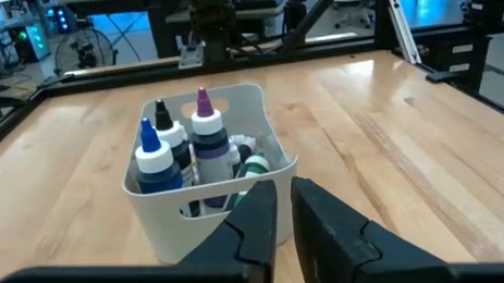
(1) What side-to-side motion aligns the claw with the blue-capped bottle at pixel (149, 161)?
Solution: Around 0.083 m to the left.
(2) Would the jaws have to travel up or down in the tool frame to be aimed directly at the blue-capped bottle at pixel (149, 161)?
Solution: It's down.
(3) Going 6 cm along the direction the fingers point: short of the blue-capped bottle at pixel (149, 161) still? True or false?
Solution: true
